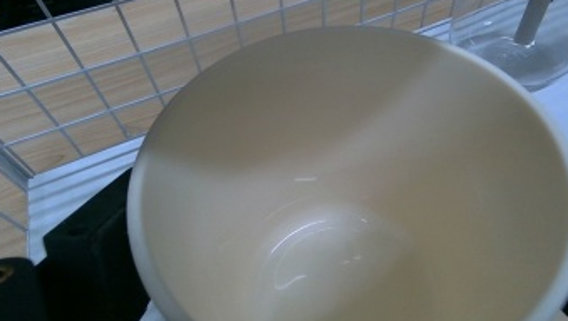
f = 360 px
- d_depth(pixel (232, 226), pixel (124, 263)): 30 millimetres
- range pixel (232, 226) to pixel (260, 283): 22 millimetres
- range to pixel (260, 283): 111 millimetres
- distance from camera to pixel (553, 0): 150 millimetres
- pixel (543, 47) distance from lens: 168 millimetres
